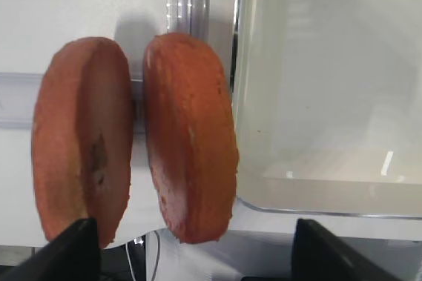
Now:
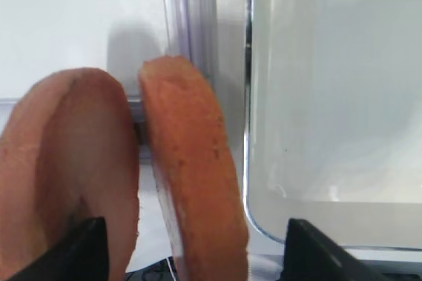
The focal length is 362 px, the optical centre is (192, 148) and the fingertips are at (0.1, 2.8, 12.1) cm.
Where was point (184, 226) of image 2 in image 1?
[192, 144]
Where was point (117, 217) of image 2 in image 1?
[117, 171]
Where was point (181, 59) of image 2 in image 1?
[186, 35]
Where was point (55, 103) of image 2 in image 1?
[90, 54]
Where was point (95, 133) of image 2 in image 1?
[110, 91]
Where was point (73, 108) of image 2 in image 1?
[99, 64]
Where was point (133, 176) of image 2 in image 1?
[129, 143]
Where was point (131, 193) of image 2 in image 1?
[126, 157]
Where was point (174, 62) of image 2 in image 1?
[182, 35]
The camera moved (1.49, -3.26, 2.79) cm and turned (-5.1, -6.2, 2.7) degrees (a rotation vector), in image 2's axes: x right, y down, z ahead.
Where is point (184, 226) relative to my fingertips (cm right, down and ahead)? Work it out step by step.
Same point in image 1: (192, 144)
Lens distortion: small
With the camera's turn undone = (192, 144) rotated by (5.1, 6.2, -2.7) degrees = (230, 111)
Disparity in y = 111 − 226 = -115 px
Pixels from centre = 111 − 148 = -37 px
Depth = (focal length × move down − pixels from centre × move ahead) / disparity = (362 × (-3.26) − (-37) × 2.79) / (-115) = (-1180.12 − (-103.23)) / (-115) = -1076.89 / (-115) = 9.4 cm
Right of the camera = (x − centre x) × depth / focal length = (184 − 192) × 9.4 / 362 = -0.2 cm
Down from the camera = (y − centre y) × depth / focal length = (226 − 148) × 9.4 / 362 = 2.0 cm
Offset = (right, down, depth) − fingertips = (-0.2, 2.0, 9.4) − (0.1, 2.8, 12.1) = (-0.3, -0.8, -2.7) cm
Would closing now pinch that exact spot? maybe
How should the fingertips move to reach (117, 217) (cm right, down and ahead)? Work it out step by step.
Same point in image 1: (117, 171)
Lens distortion: small
With the camera's turn undone = (117, 171) rotated by (5.1, 6.2, -2.7) degrees = (158, 141)
Disparity in y = 141 − 217 = -76 px
Pixels from centre = 141 − 148 = -7 px
Depth = (focal length × move down − pixels from centre × move ahead) / disparity = (362 × (-3.26) − (-7) × 2.79) / (-76) = (-1180.12 − (-19.53)) / (-76) = -1160.59 / (-76) = 15.3 cm
Right of the camera = (x − centre x) × depth / focal length = (117 − 192) × 15.3 / 362 = -3.2 cm
Down from the camera = (y − centre y) × depth / focal length = (217 − 148) × 15.3 / 362 = 2.9 cm
Offset = (right, down, depth) − fingertips = (-3.2, 2.9, 15.3) − (0.1, 2.8, 12.1) = (-3.3, 0.1, 3.2) cm
Would closing now pinch that exact spot? no
